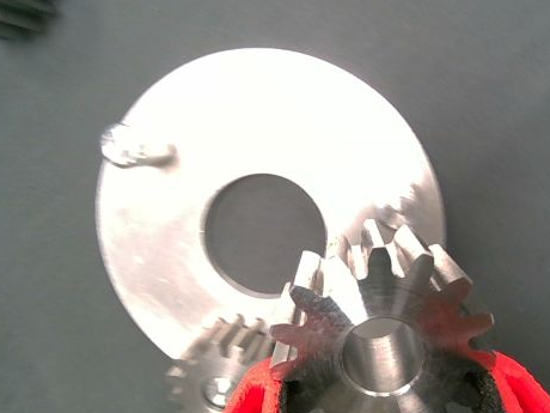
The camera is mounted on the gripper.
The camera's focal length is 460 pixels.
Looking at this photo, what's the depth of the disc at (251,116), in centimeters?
About 16.5 cm from the camera.
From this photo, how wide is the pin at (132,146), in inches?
0.5 in wide.
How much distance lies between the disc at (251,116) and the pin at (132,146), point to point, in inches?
Best guess: 1.7 in.
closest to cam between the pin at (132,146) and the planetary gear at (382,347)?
Going with the planetary gear.
